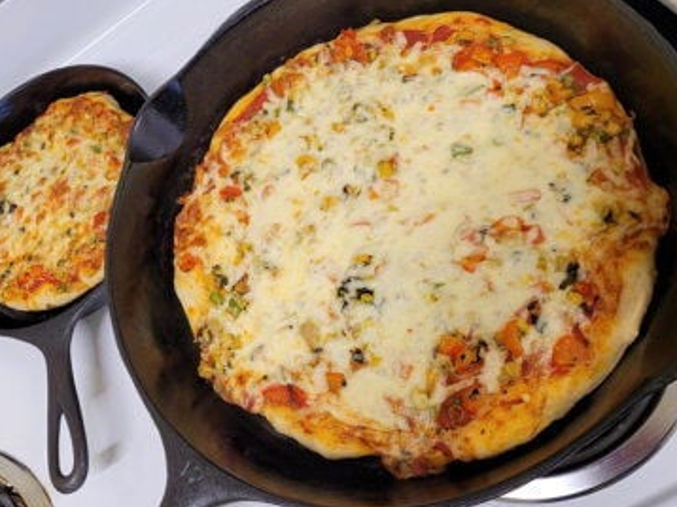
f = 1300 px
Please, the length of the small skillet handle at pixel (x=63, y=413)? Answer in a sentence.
At full length, the small skillet handle at pixel (x=63, y=413) measures close to 97 mm.
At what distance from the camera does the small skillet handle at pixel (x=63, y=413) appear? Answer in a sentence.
The distance between the lens and the small skillet handle at pixel (x=63, y=413) is 789 mm.
